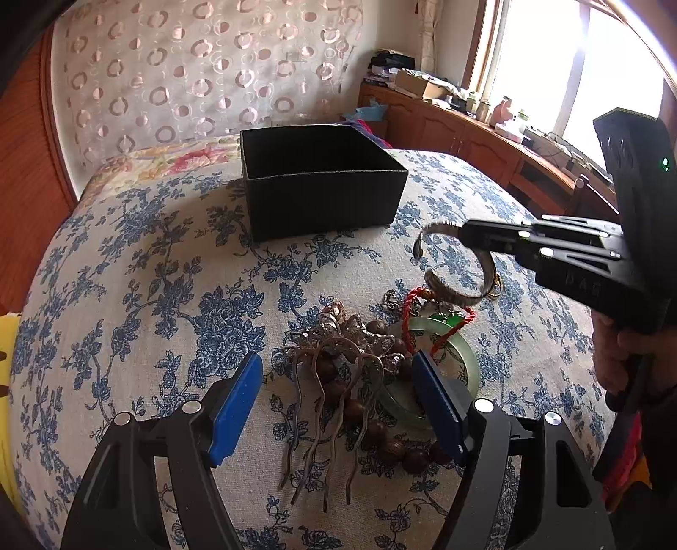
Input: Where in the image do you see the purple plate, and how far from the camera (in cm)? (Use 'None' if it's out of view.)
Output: None
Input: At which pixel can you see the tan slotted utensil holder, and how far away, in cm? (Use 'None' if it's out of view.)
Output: None
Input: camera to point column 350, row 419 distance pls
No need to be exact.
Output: Approximately 12 cm.
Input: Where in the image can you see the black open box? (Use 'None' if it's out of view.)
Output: column 322, row 186
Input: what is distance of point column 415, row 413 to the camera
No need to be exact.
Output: Looks like 12 cm.
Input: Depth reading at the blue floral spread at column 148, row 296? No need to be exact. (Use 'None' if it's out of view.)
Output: The camera is 15 cm from the blue floral spread at column 148, row 296.
